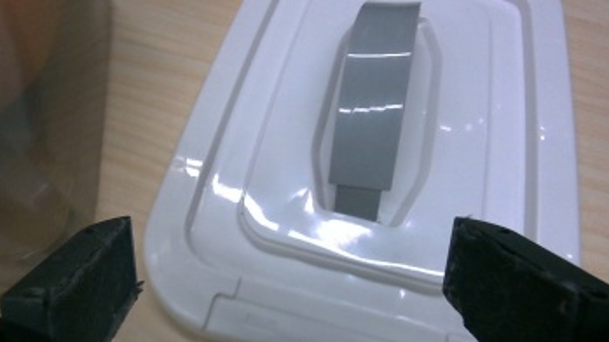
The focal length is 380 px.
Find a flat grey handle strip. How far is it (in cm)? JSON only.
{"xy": [372, 105], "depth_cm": 14.7}
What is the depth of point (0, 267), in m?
0.16
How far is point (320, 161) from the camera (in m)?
0.18
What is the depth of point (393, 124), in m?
0.14
